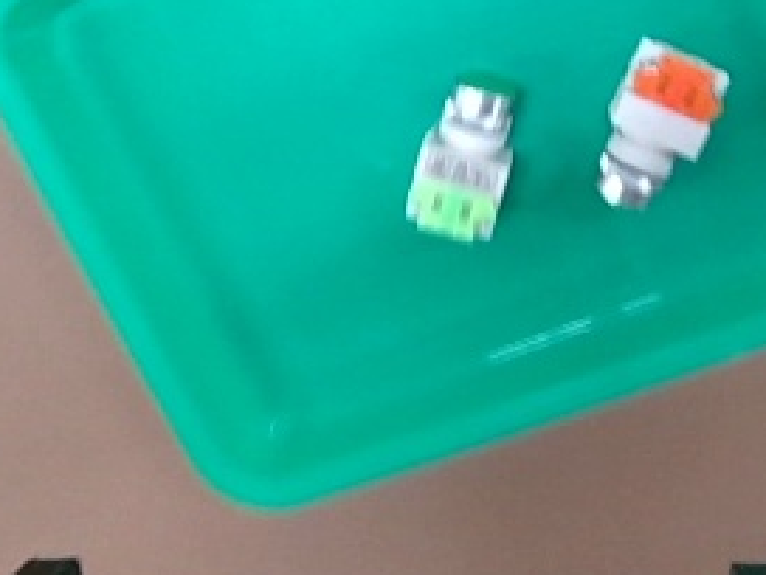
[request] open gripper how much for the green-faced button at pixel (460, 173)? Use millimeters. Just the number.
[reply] 37
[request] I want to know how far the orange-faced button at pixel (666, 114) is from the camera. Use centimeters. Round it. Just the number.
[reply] 42
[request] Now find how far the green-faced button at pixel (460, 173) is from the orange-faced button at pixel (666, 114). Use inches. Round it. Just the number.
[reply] 3
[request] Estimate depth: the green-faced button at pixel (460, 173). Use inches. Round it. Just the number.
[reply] 17
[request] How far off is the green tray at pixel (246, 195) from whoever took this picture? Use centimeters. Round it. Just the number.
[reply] 48
